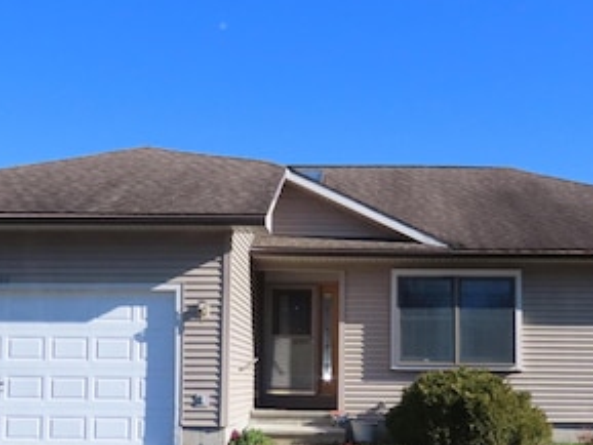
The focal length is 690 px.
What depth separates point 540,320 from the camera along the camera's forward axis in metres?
10.7

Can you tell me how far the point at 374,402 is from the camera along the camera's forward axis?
414 inches

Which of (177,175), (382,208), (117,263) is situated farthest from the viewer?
(382,208)

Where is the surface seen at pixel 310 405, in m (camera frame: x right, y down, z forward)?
(0.26, 3.23, 11.78)

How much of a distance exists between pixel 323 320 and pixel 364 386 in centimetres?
207

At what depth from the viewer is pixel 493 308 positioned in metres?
10.7

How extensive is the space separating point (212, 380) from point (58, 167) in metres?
4.97

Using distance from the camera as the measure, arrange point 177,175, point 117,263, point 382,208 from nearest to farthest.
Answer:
point 117,263, point 177,175, point 382,208

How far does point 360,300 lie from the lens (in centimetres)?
1095

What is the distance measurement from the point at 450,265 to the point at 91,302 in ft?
17.9

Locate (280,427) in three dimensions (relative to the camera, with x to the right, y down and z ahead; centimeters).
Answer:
(-25, 319, 1035)

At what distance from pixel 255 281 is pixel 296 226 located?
1242 mm

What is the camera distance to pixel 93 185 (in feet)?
33.8

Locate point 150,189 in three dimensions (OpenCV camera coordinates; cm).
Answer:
(-205, -43, 997)

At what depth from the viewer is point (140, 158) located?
12.2m

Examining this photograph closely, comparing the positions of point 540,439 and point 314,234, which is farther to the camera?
point 314,234

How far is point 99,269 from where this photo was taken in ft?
30.1

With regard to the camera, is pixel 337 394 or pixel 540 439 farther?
pixel 337 394

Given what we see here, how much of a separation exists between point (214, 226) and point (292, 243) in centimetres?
238

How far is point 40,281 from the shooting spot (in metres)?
9.19

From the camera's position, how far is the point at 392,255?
10666 millimetres

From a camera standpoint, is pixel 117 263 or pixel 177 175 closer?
pixel 117 263

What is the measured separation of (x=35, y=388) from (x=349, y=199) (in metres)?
5.52
